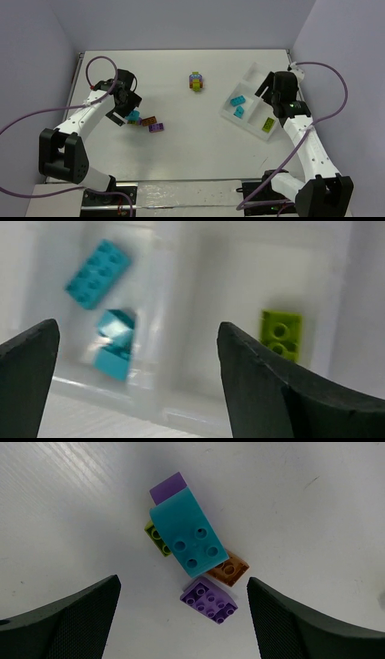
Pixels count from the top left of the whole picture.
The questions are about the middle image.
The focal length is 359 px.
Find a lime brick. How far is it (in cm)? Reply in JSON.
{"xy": [280, 334], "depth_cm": 28.3}
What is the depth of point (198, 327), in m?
0.32
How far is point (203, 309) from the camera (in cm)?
32.4
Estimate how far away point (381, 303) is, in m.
0.28
